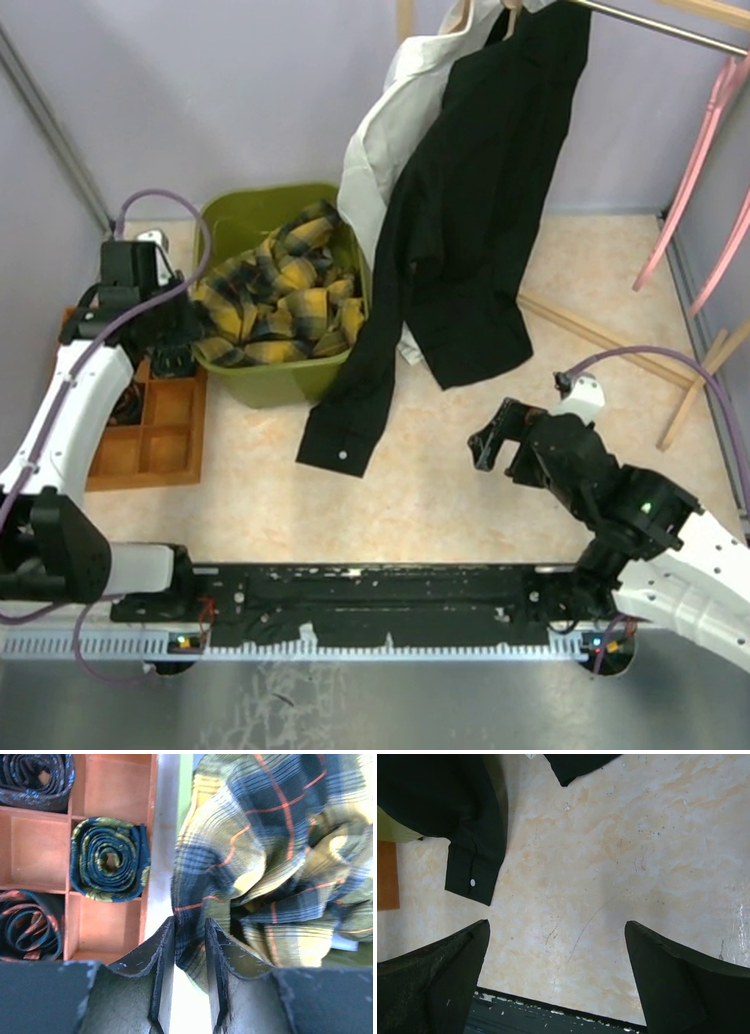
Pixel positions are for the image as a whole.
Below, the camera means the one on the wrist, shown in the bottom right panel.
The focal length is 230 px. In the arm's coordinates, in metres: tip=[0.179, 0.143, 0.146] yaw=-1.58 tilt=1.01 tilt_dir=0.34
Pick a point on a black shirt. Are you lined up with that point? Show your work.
Black shirt: at (441, 801)
Spot straight below the gripper: (615, 917)
Gap right in the picture ≈ -0.193 m
Gap up in the picture ≈ 0.144 m
Picture right, in the arm's axes = (cos(yaw), sin(yaw)) = (cos(-1.58), sin(-1.58)) = (-0.009, -1.000)
Picture up, in the arm's axes = (-sin(yaw), cos(yaw)) = (1.000, -0.009)
Move = gap right × picture right + gap up × picture up = -0.193 × (-0.009, -1.000) + 0.144 × (1.000, -0.009) = (0.146, 0.192) m
Goal = tip + move = (0.179, 0.143) + (0.146, 0.192) = (0.325, 0.335) m
Distance to move = √(0.146² + 0.192²) = 0.241 m
Lined up (within 0.02 m)? 0.241 ≥ 0.02, so no
